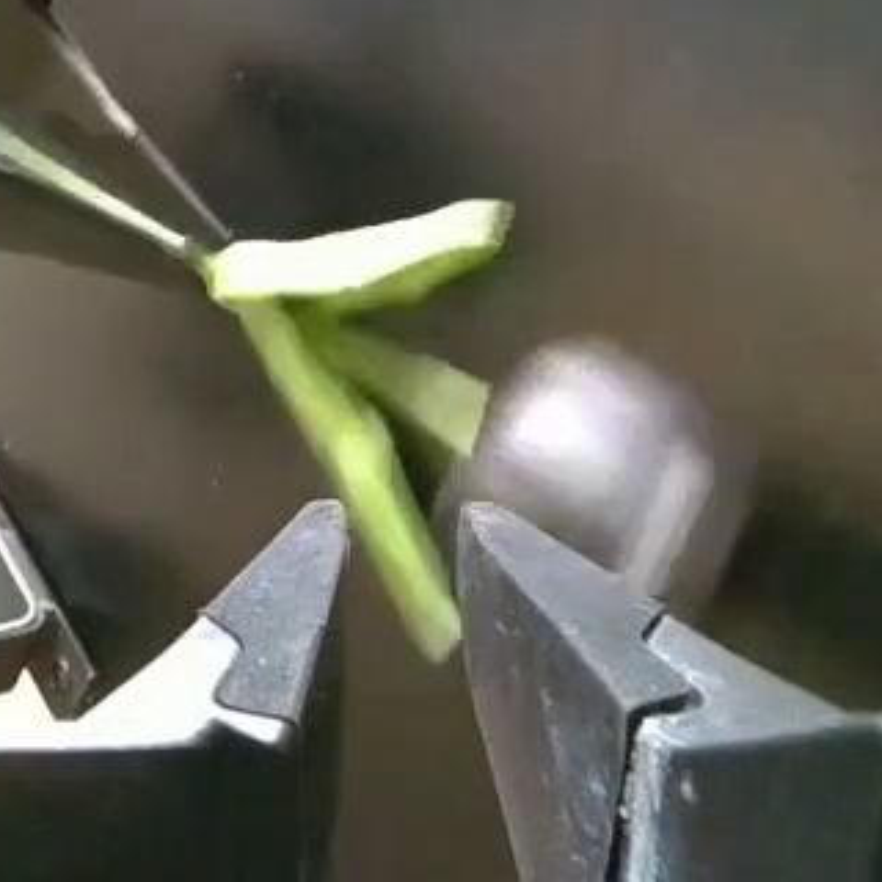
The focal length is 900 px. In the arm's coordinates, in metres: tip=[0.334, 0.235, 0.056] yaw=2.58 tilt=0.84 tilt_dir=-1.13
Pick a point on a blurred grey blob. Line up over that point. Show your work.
Blurred grey blob: at (593, 453)
Where the gripper would land: (570, 519)
Error right in the picture ~ 0.002 m
Error up in the picture ~ 0.010 m
Picture right, in the arm's axes = (cos(yaw), sin(yaw)) = (cos(2.58), sin(2.58)) = (-0.846, 0.533)
Picture up, in the arm's axes = (-sin(yaw), cos(yaw)) = (-0.533, -0.846)
Move = error right * picture right + error up * picture up = 0.002 * (-0.846, 0.533) + 0.010 * (-0.533, -0.846) = (-0.007, -0.007) m
Goal = tip + move = (0.334, 0.235) + (-0.007, -0.007) = (0.327, 0.228) m
Distance to move = sqrt((-0.007)**2 + (-0.007)**2) = 0.010 m
Lined up before the move (within 0.02 m)? 0.010 < 0.02, so yes
